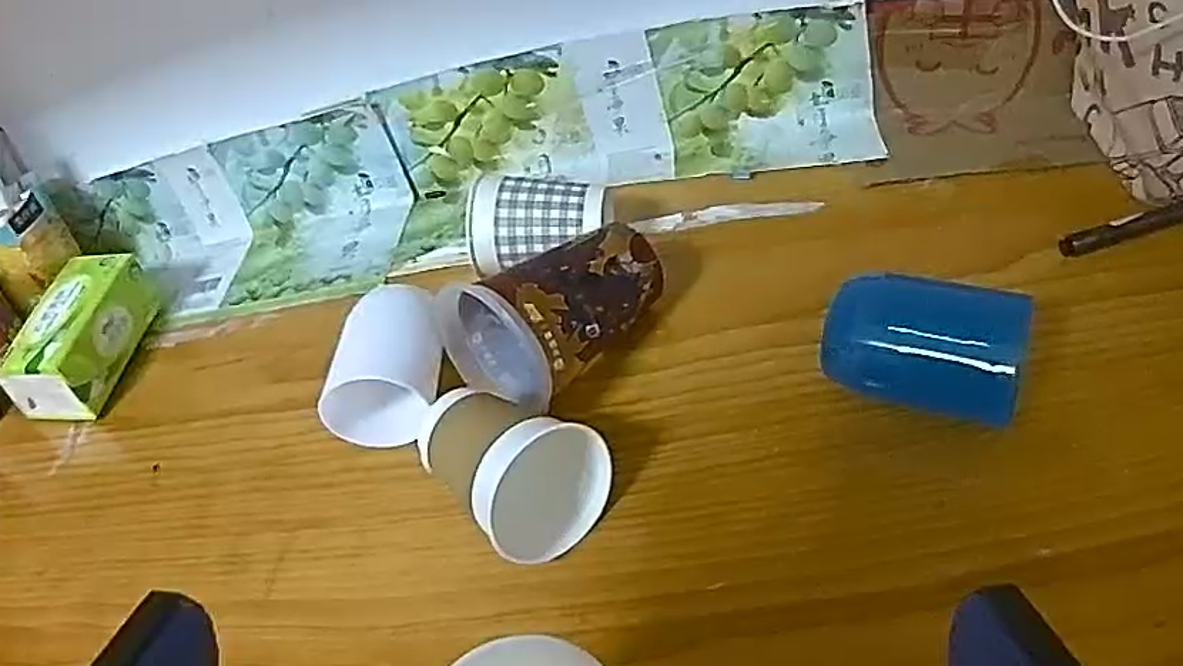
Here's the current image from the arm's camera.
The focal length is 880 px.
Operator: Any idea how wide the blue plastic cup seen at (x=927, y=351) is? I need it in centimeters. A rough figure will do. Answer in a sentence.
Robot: The width of the blue plastic cup seen at (x=927, y=351) is 7 centimeters.
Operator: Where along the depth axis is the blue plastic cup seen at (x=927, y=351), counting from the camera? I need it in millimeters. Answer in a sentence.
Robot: Measured from the camera, the blue plastic cup seen at (x=927, y=351) is 409 millimeters away.
